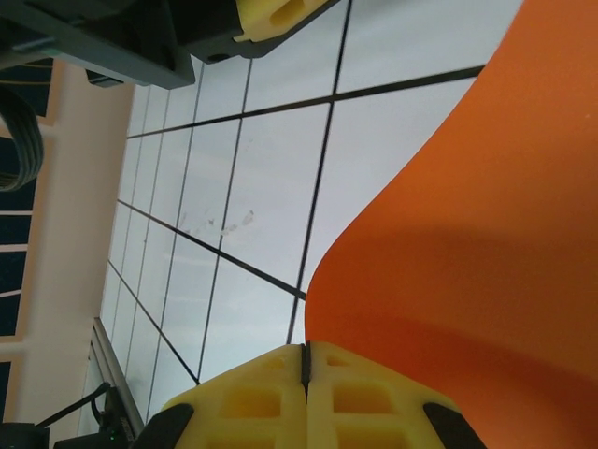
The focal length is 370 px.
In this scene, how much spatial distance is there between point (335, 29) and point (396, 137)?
0.08 meters

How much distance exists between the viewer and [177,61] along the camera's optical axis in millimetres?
91

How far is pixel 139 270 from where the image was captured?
1.444 feet

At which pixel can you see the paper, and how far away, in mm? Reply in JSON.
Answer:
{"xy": [486, 234], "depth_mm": 108}

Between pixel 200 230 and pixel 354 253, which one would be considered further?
pixel 200 230

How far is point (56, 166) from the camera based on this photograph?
1.878 feet

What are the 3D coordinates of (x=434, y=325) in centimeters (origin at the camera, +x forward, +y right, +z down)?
(11.8, 4.4, 3.1)

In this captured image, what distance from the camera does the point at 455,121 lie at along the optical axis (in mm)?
121

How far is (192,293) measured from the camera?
0.995 feet

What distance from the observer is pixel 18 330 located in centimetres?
58.4

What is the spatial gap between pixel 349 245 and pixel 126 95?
23.27 inches

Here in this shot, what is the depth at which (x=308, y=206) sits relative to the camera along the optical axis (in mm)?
191

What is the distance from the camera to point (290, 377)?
72 millimetres

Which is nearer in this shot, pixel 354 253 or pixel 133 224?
pixel 354 253

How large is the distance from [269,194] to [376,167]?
0.08m

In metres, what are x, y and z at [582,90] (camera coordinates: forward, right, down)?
(0.094, 0.073, -0.035)

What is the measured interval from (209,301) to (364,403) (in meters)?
0.22
